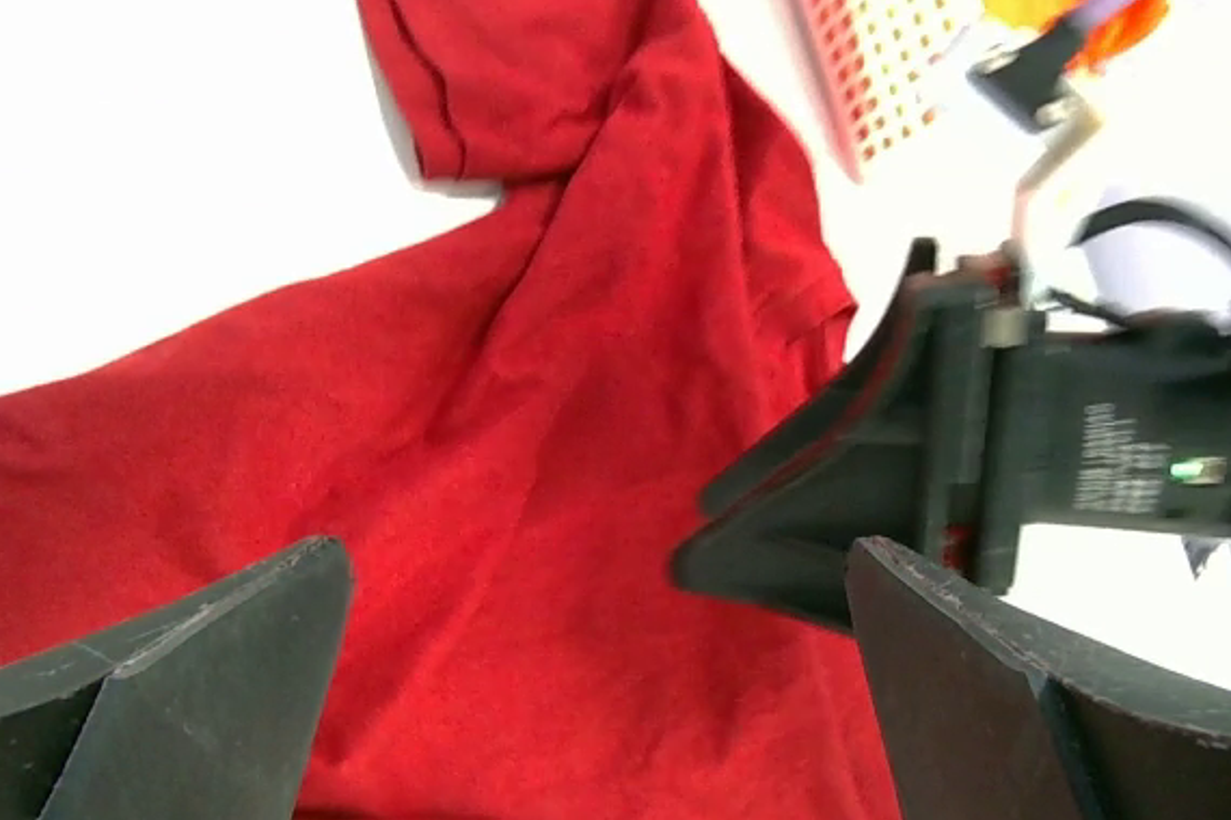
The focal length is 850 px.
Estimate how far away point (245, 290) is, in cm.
26.3
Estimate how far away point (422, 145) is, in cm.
29.4
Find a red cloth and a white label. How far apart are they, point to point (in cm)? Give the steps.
Red cloth: at (582, 762), depth ≈ 30.6 cm
White label: at (1124, 471), depth ≈ 22.0 cm
Gap in the image plane ≈ 18.2 cm
Depth gap = 30.6 - 22.0 = 8.6 cm
Distance = √(gap in the image plane² + depth gap²) = √(18.2² + 8.6²) = 20.1 cm
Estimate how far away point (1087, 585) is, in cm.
55.3
